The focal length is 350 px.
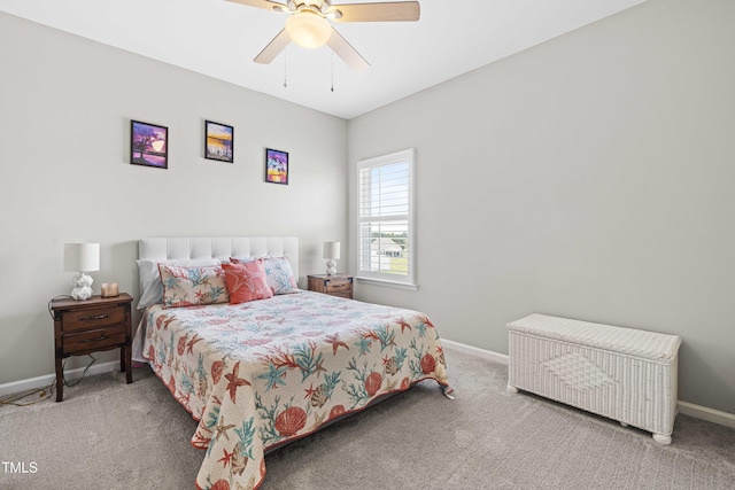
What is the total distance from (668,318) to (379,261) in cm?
282

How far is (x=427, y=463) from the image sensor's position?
1.81 metres

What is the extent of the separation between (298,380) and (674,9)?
11.0 ft

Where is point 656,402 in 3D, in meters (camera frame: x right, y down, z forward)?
(1.66, 0.90, 2.00)

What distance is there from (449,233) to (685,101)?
6.58 ft

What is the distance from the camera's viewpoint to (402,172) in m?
4.15

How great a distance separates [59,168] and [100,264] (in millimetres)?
824

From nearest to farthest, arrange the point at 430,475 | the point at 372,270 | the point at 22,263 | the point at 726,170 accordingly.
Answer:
the point at 430,475 < the point at 726,170 < the point at 22,263 < the point at 372,270

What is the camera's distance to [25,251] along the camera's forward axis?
8.73ft

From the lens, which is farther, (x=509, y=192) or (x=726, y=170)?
(x=509, y=192)

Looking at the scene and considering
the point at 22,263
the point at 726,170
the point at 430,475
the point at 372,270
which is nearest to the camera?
the point at 430,475

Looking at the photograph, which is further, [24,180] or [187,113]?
[187,113]

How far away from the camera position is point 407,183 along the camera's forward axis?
408cm

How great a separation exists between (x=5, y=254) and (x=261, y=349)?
2.29 metres

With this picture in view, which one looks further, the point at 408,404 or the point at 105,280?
the point at 105,280

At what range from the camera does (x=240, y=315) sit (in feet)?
8.59

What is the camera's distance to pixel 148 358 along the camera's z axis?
110 inches

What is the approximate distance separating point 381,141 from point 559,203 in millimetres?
2255

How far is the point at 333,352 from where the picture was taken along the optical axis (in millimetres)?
2008

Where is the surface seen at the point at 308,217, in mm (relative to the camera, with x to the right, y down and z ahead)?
(-752, -350, 4441)

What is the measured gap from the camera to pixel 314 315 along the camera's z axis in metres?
2.65

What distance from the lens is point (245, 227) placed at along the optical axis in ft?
12.7

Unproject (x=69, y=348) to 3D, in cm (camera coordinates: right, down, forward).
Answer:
(-213, 74, 250)
